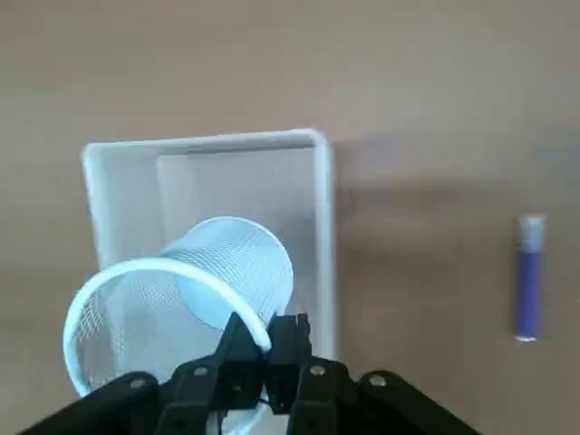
From the camera, how far is the purple marker?
1: 0.34 metres 2: 0.18 metres 3: 0.66 metres 4: 0.09 metres
1
what length is the purple marker
1: 0.08 metres 2: 0.13 metres
2
What gripper opening do I need for the purple marker? Roughly is fine.
0.02 metres
